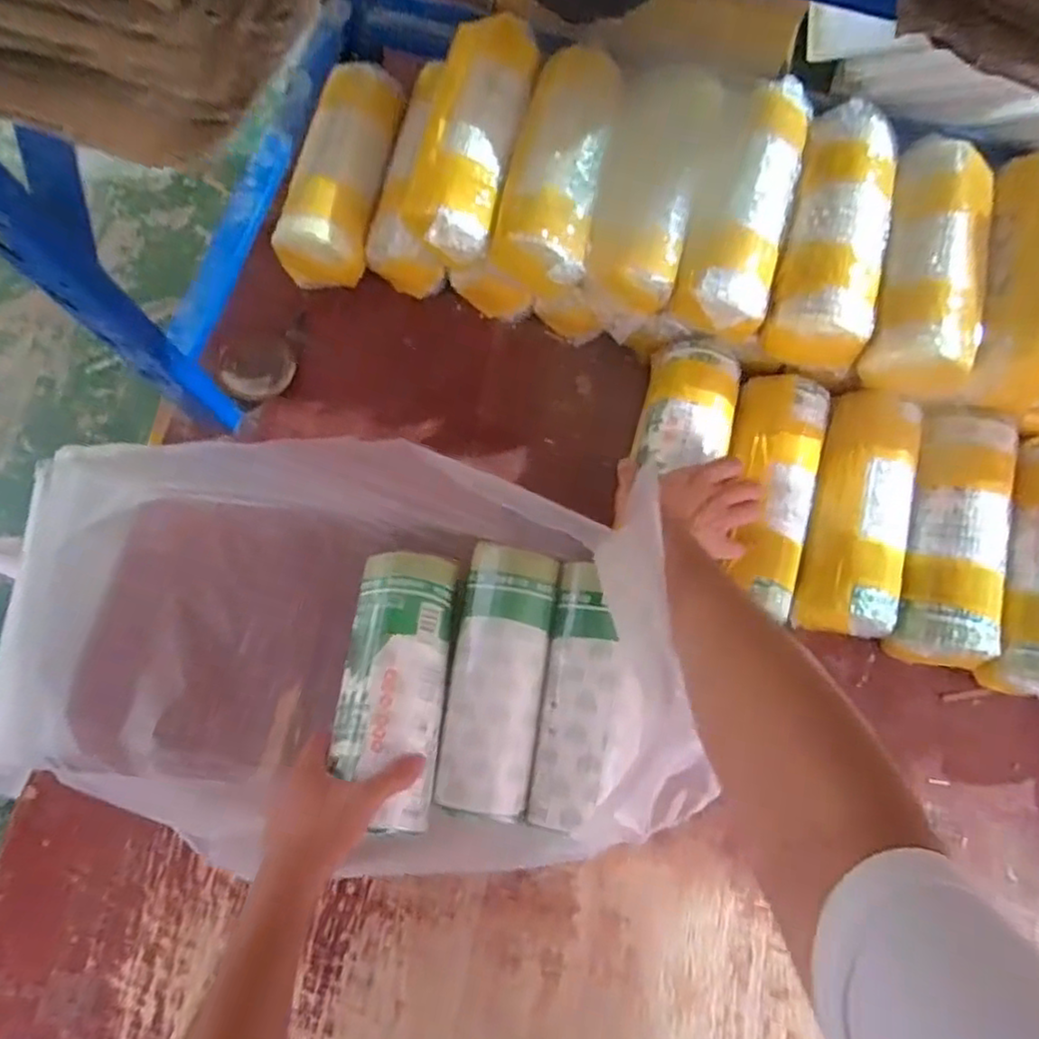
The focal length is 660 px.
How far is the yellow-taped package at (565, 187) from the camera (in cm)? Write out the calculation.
Edges: (586, 46), (534, 299)
True size ≈ 27.0 cm
Size in pixels = √((586 - 534)² + (299 - 46)²) = 258 px
Depth = focal length · true size / size in pixels = 660 · 27.0 / 258 = 69.1 cm
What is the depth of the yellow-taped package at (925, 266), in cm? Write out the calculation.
Edges: (961, 140), (909, 397)
True size ≈ 25.7 cm
Size in pixels = √((961 - 909)² + (397 - 140)²) = 262 px
Depth = focal length · true size / size in pixels = 660 · 25.7 / 262 = 64.7 cm
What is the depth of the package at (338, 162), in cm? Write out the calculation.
Edges: (364, 62), (309, 290)
True size ≈ 26.5 cm
Size in pixels = √((364 - 309)² + (290 - 62)²) = 235 px
Depth = focal length · true size / size in pixels = 660 · 26.5 / 235 = 74.4 cm
